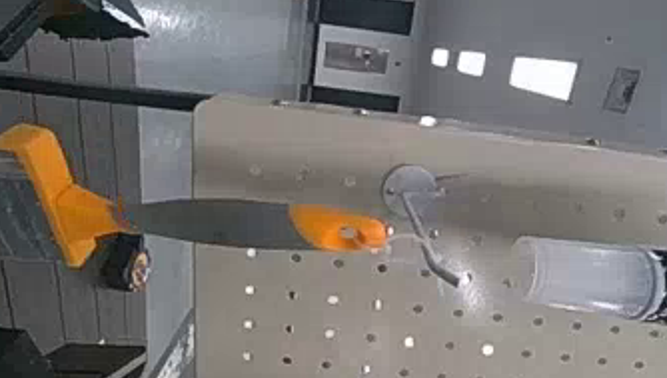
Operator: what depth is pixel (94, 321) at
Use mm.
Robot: ~708 mm
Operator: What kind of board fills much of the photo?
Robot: It is a beige or light grey board with rows of small holes, like a pegboard.
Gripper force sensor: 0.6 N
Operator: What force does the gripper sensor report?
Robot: The gripper force sensor reports 0.6 N.
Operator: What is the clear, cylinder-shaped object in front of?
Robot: A board with holes
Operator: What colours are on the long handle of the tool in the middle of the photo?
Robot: The handle is dark grey with an orange end.
